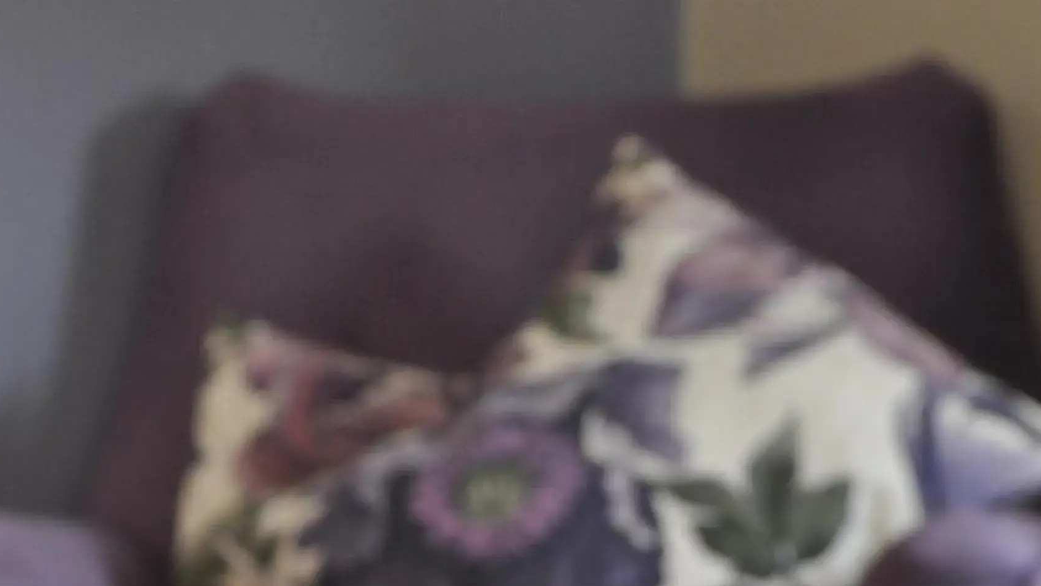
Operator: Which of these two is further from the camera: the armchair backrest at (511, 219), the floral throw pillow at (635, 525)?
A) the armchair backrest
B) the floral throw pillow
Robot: A) the armchair backrest
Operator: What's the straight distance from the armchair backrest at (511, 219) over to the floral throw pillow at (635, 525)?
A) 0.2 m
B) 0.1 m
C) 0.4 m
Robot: C) 0.4 m
